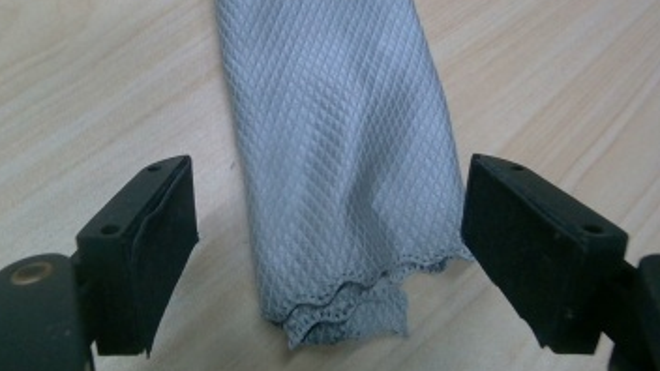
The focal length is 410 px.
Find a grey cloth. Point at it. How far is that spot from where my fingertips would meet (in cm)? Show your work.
Where the fingertips would meet: pixel (325, 182), depth ≈ 11.4 cm
Grey cloth: pixel (355, 190), depth ≈ 12.1 cm
Forward = object depth − fingertip depth = 12.1 − 11.4 = 0.7 cm
Right of the fingertips ≈ 1.0 cm
Down from the fingertips ≈ 0.3 cm
Distance = √(forward² + right² + down²) = √(0.7² + 1.0² + 0.3²) = 1.3 cm
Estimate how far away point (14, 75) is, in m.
0.135
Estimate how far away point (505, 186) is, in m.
0.083
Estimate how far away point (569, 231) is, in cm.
6.9
